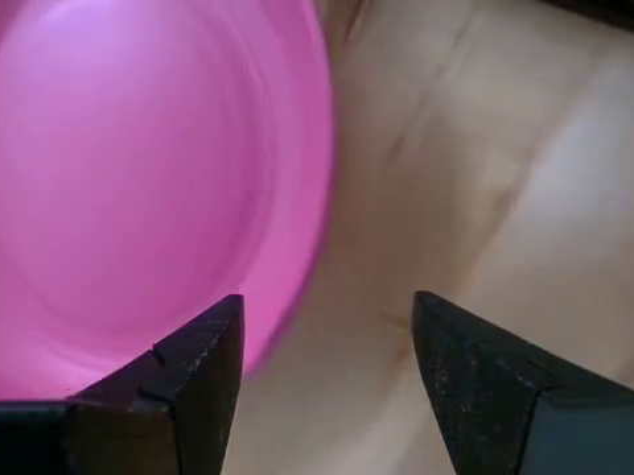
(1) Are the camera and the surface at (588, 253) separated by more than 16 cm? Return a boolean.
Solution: False
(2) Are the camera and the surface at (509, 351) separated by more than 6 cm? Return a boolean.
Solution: True
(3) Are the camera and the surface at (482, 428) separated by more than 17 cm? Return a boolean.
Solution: False
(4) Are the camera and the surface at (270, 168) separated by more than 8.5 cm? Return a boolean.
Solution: True
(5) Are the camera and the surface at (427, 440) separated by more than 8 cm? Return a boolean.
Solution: True
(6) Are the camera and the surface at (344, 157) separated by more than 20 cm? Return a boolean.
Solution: False
